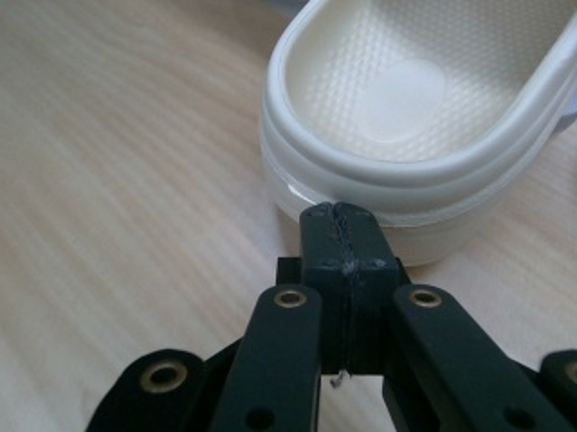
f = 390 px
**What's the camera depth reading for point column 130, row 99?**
198 mm

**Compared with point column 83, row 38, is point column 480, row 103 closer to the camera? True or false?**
true

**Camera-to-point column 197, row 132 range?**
185 mm

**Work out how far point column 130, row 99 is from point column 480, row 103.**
161 mm

